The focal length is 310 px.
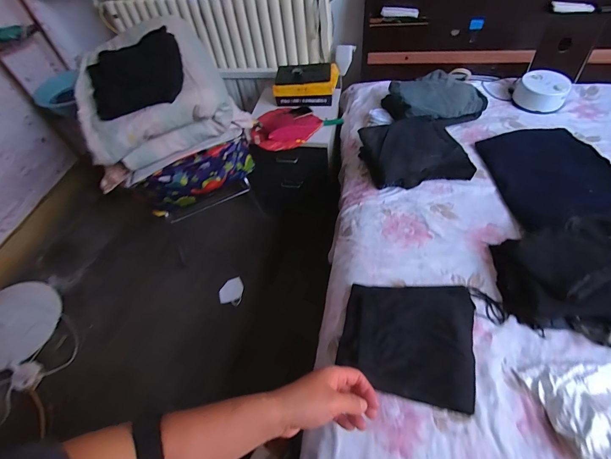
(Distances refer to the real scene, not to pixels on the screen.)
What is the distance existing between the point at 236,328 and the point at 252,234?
51.7 cm

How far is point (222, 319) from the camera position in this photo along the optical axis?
65.00 inches

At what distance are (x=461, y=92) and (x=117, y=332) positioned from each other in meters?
1.962

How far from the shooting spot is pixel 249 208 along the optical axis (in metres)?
1.638

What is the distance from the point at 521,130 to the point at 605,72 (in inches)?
25.44

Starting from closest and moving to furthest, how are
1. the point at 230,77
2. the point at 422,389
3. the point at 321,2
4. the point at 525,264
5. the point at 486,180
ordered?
the point at 422,389 < the point at 525,264 < the point at 486,180 < the point at 321,2 < the point at 230,77

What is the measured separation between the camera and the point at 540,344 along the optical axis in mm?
822

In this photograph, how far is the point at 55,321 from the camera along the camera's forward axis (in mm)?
1451

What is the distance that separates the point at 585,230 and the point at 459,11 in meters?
1.156

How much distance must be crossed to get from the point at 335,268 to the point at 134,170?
78.8 centimetres

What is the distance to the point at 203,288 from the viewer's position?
5.459ft

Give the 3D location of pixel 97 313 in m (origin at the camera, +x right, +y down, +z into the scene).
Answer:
(-1.066, 0.430, 1.593)

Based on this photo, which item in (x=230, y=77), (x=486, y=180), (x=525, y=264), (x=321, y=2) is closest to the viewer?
(x=525, y=264)

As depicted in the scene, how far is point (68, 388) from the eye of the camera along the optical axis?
1377mm

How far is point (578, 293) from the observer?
762 mm

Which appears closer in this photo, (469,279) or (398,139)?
(469,279)

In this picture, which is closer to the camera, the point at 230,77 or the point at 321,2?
the point at 321,2

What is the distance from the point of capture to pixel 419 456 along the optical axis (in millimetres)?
697

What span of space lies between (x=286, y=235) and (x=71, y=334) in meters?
1.102

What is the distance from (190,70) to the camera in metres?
1.112

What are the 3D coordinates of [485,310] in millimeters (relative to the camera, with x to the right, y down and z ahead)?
(512, 230, 884)

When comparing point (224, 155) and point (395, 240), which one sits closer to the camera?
point (395, 240)

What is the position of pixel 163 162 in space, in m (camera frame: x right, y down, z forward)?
(-0.511, -0.241, 1.125)
